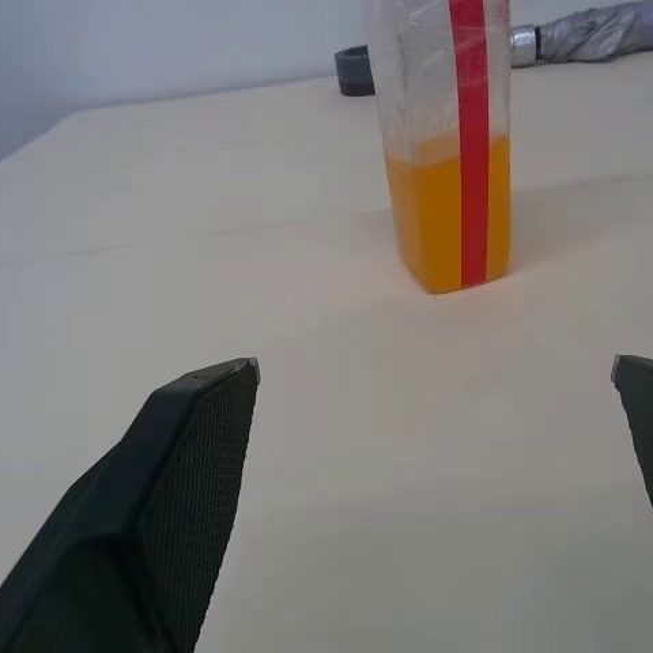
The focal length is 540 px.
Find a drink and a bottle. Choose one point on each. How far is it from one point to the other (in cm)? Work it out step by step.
Drink: at (450, 210), depth ≈ 21.3 cm
Bottle: at (444, 143), depth ≈ 19.7 cm
Gap in the image plane ≈ 2.2 cm
Depth gap = 21.3 − 19.7 = 1.6 cm
Total distance = √(gap in the image plane² + depth gap²) = √(2.2² + 1.6²) = 2.7 cm
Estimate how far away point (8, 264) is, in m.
0.329
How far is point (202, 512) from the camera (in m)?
0.073
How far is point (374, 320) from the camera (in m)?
0.233
